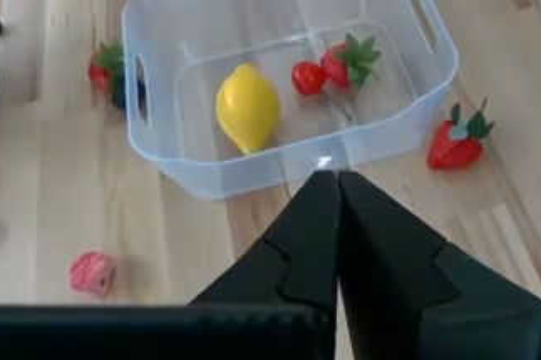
If a robot told to pick up whichever of the small red fruit at (309, 74) or the strawberry at (456, 149) is on the left grabbed the wrong one, which did it grab?
the strawberry

If the gripper was sweeping leftward in the camera view to line up with the lemon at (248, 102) and stopped now, which describes its error, stopped short or overshot?
stopped short

Would sliding the lemon a little leftward in the image bring it nearer to the strawberry at (456, 149)?
no

Reading the photo as a north-up map, which of the small red fruit at (309, 74) or the strawberry at (456, 149) would you reach first when walking in from its southern edge?
the strawberry

